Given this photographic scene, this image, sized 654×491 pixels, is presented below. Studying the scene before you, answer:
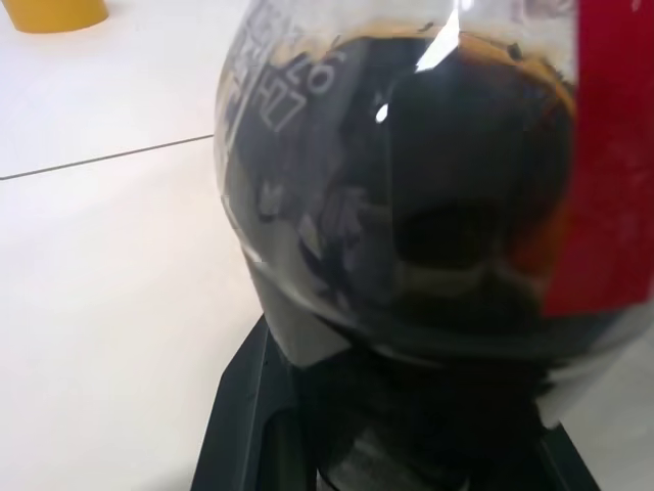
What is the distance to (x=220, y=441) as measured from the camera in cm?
5.9

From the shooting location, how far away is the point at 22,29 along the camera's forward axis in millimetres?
352

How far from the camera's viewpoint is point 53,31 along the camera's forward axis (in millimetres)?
351

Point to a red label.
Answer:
(613, 153)

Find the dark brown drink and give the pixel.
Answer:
[460,224]

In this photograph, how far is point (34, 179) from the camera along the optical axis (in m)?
0.20

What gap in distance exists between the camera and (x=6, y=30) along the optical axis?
35.1 centimetres

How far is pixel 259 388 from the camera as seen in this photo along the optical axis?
6.6 centimetres

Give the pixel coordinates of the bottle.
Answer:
[409,204]
